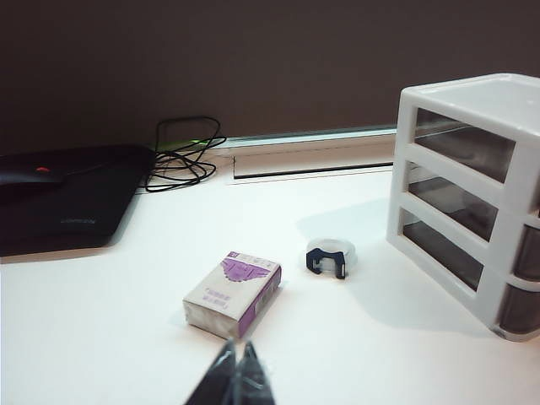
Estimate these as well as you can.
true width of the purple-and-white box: 5 centimetres
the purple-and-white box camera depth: 31 centimetres
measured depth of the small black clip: 37 centimetres
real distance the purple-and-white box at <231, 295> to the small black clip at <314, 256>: 10 centimetres
